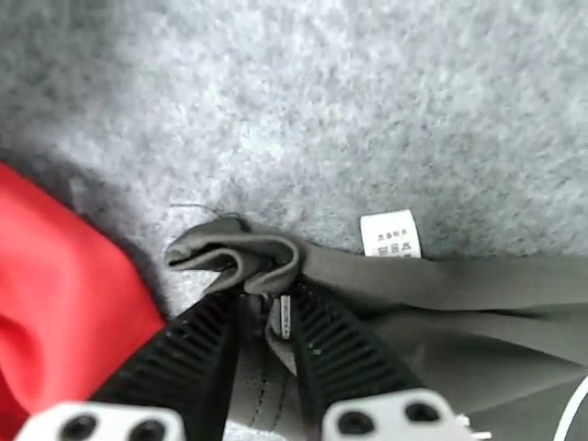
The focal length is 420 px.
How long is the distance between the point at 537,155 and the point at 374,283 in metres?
0.055

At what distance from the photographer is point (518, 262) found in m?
0.120

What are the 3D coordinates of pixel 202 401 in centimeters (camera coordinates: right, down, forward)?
(-1.5, 3.5, 8.0)

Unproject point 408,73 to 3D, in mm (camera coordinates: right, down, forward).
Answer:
(31, -35, 104)

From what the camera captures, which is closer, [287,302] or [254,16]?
[254,16]

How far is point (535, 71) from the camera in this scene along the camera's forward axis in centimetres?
10.4

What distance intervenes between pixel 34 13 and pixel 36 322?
77 mm

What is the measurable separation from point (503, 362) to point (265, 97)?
103 millimetres

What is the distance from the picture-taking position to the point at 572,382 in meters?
0.128

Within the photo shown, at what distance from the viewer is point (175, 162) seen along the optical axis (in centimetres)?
11.2

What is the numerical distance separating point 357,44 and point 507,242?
0.072 m

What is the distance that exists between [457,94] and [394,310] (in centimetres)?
6.2

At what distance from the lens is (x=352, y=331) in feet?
0.325

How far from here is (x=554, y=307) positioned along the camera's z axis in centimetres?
11.9

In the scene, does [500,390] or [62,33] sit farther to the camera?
[500,390]

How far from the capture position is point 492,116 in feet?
0.356

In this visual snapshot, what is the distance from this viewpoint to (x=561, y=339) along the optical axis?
0.121 m

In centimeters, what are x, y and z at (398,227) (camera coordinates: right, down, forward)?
(3.3, 0.3, 12.0)

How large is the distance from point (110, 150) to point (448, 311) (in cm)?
10.4

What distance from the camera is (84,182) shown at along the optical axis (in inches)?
4.46
